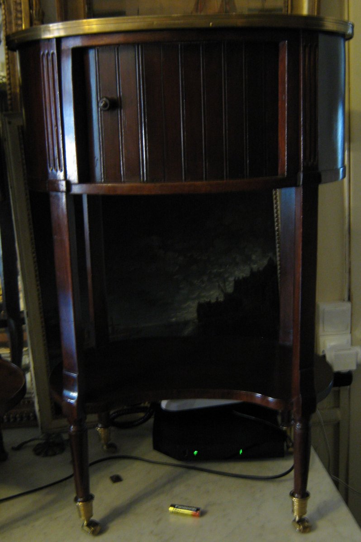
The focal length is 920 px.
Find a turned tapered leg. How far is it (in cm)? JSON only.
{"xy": [82, 475], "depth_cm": 133.3}
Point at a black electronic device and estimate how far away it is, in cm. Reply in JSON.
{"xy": [219, 432], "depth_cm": 150.5}
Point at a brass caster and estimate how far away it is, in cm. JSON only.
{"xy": [300, 513], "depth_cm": 134.7}
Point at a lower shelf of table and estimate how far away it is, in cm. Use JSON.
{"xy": [189, 373], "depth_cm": 143.4}
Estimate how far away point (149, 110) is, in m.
1.210
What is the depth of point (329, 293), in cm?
163.8
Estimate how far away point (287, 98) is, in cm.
122.2
